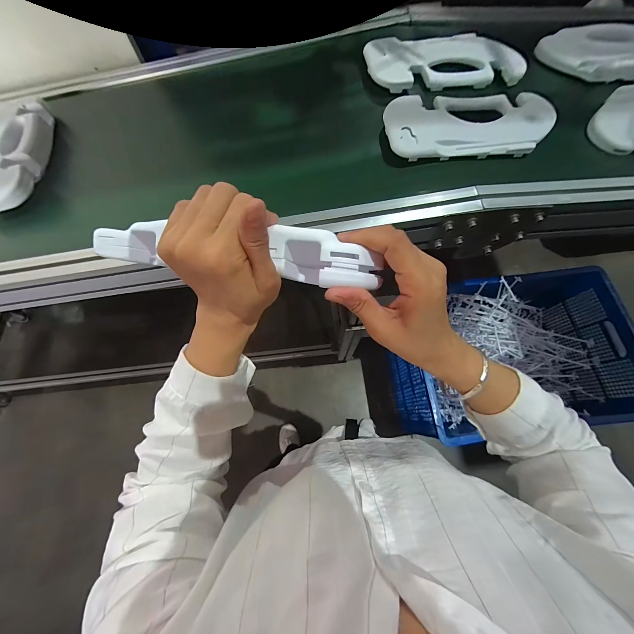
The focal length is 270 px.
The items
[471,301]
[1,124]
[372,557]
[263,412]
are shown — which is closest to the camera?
[372,557]

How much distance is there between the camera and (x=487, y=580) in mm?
166

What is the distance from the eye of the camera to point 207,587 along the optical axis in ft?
0.611

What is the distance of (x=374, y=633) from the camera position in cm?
14.6

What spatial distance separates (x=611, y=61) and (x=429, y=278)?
0.676 m

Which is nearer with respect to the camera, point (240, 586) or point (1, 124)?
point (240, 586)

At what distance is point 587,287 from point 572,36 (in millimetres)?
1080

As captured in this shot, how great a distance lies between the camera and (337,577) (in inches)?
6.69

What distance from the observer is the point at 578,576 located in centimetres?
17.9

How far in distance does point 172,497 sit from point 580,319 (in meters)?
1.709

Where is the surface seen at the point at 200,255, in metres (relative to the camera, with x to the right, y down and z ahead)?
(-0.072, -0.038, 0.167)

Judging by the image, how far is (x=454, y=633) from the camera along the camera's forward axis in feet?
0.446

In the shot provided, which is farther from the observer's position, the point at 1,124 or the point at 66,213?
the point at 66,213

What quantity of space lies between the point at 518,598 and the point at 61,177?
0.915 m

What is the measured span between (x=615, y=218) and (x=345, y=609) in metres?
0.975

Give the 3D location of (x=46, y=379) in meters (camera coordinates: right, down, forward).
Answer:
(-1.524, 0.351, 1.519)

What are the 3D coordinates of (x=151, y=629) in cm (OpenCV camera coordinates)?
(-10.3, 19.5, 16.9)

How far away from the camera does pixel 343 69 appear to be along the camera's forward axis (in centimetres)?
48.9

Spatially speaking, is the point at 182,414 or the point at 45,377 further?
the point at 45,377

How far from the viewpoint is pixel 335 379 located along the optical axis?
1462 millimetres

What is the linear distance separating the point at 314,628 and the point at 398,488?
0.119m

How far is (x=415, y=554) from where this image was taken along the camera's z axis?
18.8 centimetres

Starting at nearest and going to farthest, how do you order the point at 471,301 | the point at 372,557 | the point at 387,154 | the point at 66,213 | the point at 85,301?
the point at 372,557, the point at 387,154, the point at 66,213, the point at 471,301, the point at 85,301
